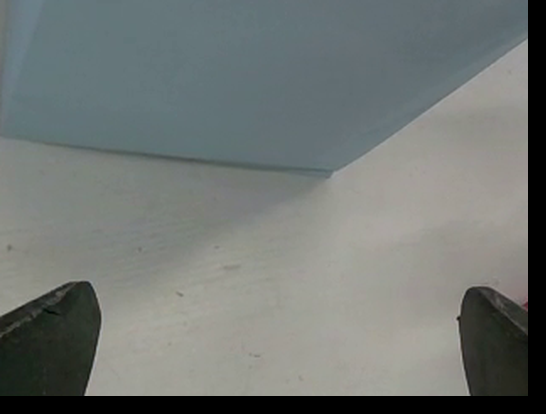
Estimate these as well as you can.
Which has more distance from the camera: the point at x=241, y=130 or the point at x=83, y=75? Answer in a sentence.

Of the two, the point at x=83, y=75 and the point at x=241, y=130, the farther is the point at x=241, y=130.

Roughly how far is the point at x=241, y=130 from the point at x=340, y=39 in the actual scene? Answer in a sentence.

The direct distance between the point at x=241, y=130 and the point at x=340, y=39 works out to 11.2 centimeters.

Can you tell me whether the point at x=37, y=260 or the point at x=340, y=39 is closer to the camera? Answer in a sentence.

For the point at x=37, y=260 versus the point at x=340, y=39, closer to the camera is the point at x=340, y=39.

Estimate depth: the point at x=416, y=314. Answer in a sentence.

The point at x=416, y=314 has a depth from the camera of 45.1 centimeters.

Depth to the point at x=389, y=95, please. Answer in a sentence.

The scene depth at the point at x=389, y=95 is 32.1 centimeters.

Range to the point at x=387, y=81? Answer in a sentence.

The depth of the point at x=387, y=81 is 30.4 centimeters.

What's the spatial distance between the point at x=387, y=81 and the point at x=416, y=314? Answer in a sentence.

The direct distance between the point at x=387, y=81 and the point at x=416, y=314 works out to 20.5 centimeters.

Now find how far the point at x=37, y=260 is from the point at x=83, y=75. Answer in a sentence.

The straight-line distance between the point at x=83, y=75 and the point at x=37, y=260 is 10.9 centimeters.

